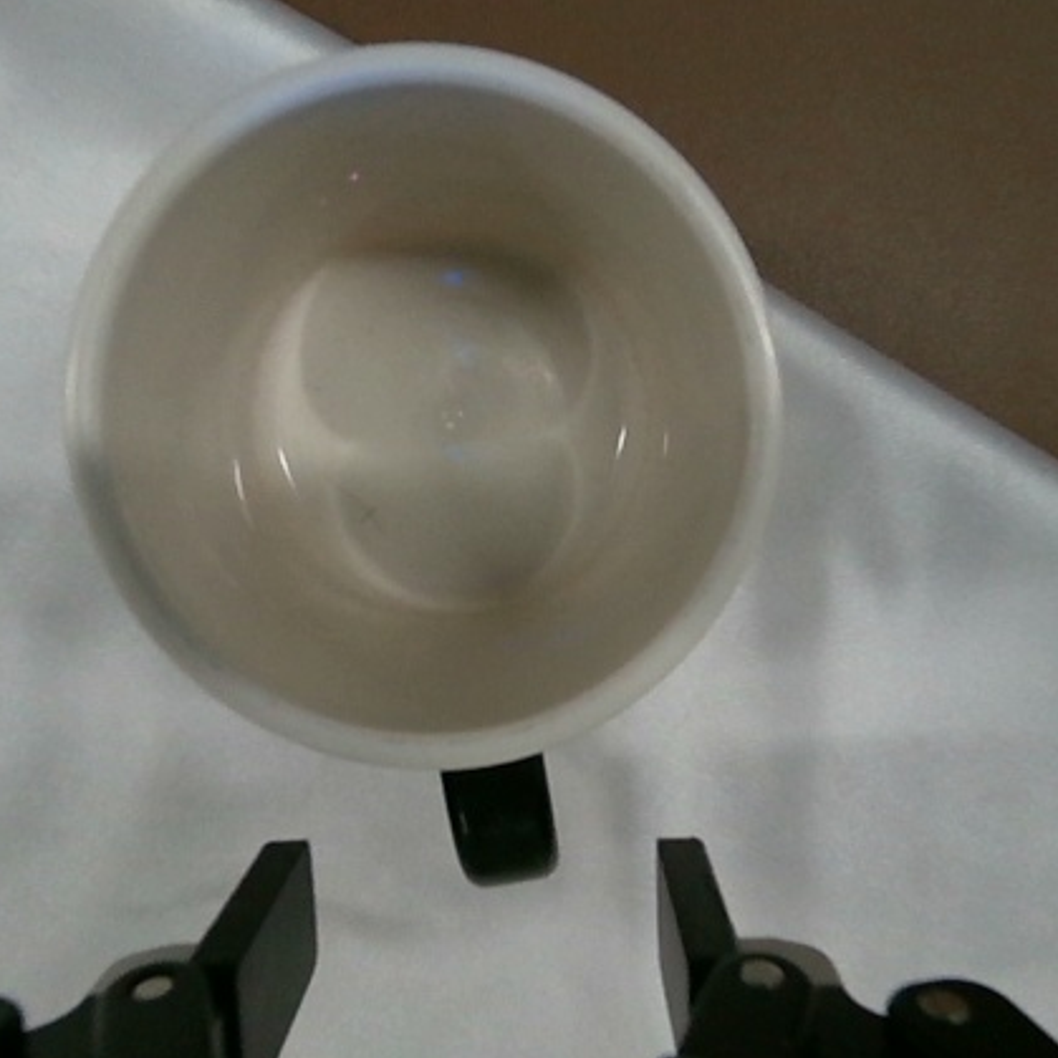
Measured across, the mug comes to 12.3 centimetres.
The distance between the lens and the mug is 20.1 centimetres.
